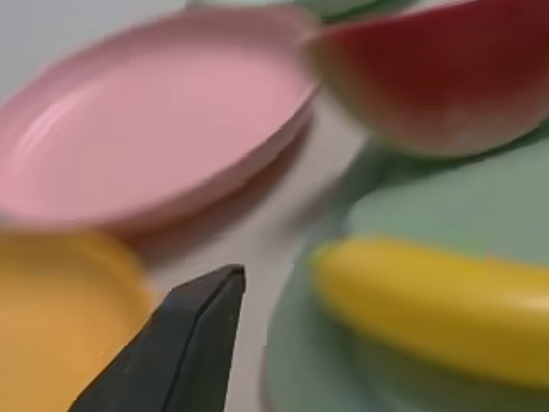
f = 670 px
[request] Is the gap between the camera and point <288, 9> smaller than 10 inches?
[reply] No.
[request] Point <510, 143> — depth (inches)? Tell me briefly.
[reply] Point <510, 143> lies at roughly 12.2 inches from the camera.
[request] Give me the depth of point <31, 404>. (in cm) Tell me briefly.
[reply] From the viewpoint of this photo, point <31, 404> is 29.4 centimeters away.
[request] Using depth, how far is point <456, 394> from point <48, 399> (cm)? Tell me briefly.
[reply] Straight-line distance, point <456, 394> to point <48, 399>: 17.2 centimeters.
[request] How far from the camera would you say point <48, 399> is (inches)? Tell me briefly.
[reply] The camera is separated from point <48, 399> by 11.5 inches.
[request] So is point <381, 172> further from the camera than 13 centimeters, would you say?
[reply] Yes.
